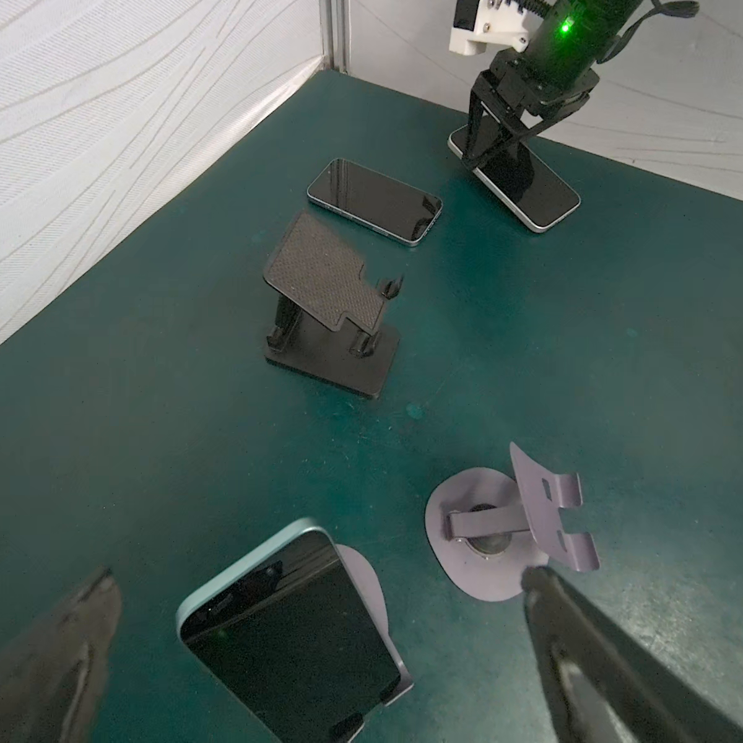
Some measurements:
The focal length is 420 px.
The dark phone seen at x=349, y=189 stays put; if you carried the small purple phone stand seen at x=494, y=519 there, would you move it right or left across the image?
=> left
which direction does the silver phone seen at x=275, y=623 need to be dragged to reach the small purple phone stand seen at x=494, y=519, right or left?
=> right
From what you can see on screen, is the dark phone seen at x=349, y=189 up or down from the small purple phone stand seen at x=494, y=519?
=> up
Relative to the photo, should the dark phone seen at x=349, y=189 be pushed down or up so it arrives at the silver phone seen at x=275, y=623?
=> down
Tell me whether the small purple phone stand seen at x=494, y=519 has to head closer to the camera or farther from the camera to reach the dark phone seen at x=349, y=189.
=> farther
If the gripper picked up the silver phone seen at x=275, y=623, would it bring it closer to the camera or farther from the camera to place it at the small purple phone stand seen at x=494, y=519?
=> farther
